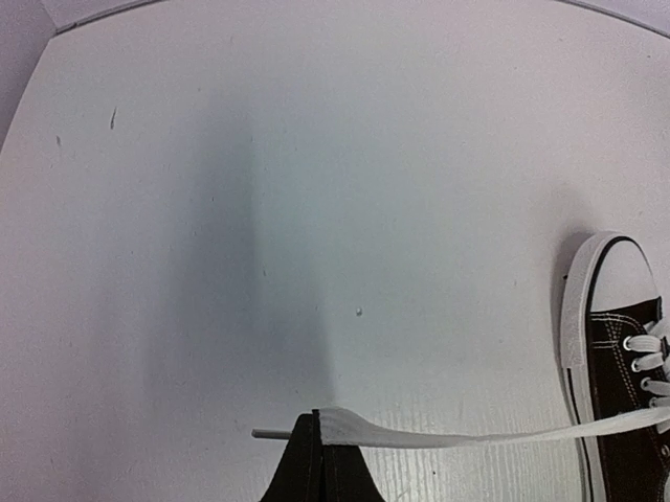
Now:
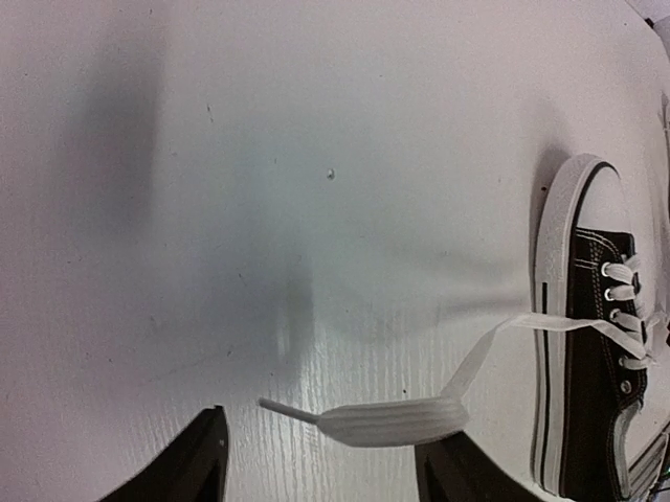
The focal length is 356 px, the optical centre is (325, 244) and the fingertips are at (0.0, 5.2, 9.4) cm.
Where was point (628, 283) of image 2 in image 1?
[654, 352]
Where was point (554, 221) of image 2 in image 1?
[570, 310]
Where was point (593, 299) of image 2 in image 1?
[618, 375]
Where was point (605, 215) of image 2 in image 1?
[621, 292]
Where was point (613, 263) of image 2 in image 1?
[636, 335]
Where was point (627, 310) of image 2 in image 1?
[657, 376]
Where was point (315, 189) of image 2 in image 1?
[347, 326]
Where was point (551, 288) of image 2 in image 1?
[574, 372]
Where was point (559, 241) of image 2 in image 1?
[576, 328]
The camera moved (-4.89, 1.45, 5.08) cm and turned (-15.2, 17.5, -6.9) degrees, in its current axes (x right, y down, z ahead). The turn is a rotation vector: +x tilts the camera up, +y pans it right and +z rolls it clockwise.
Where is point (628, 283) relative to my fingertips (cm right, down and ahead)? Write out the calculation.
Match in image 1: (654, 352)
Lens distortion: large, but it has little effect on this depth
Without the rotation = (654, 352) rotated by (15.2, -17.5, 6.9) degrees = (477, 268)
Parallax in x = 477 - 628 = -151 px
Pixels from centre = 477 - 325 = 152 px
Depth = (focal length · move right - pixels from centre · move ahead) / parallax = (356 · (-4.89) - 152 · 5.08) / (-151) = (-1740.84 - 772.16) / (-151) = -2513 / (-151) = 16.6 cm
Right of the camera ≈ 18.9 cm
Down from the camera ≈ 2.5 cm
Offset = (right, down, depth) - fingertips = (18.9, 2.5, 16.6) - (0.0, 5.2, 9.4) = (18.9, -2.7, 7.2) cm
Between the fingers? no
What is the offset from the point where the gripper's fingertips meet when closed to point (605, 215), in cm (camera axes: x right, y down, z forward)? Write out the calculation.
Match in image 1: (621, 292)
Lens distortion: large, but it has little effect on this depth
Without the rotation = (621, 292) rotated by (15.2, -17.5, 6.9) degrees = (468, 220)
Parallax in x = 468 - 605 = -137 px
Pixels from centre = 468 - 325 = 143 px
Depth = (focal length · move right - pixels from centre · move ahead) / parallax = (356 · (-4.89) - 143 · 5.08) / (-137) = (-1740.84 - 726.44) / (-137) = -2467.28 / (-137) = 18.0 cm
Right of the camera ≈ 18.0 cm
Down from the camera ≈ -1.8 cm
Offset = (right, down, depth) - fingertips = (18.0, -1.8, 18.0) - (0.0, 5.2, 9.4) = (18.0, -7.0, 8.6) cm
Between the fingers? no
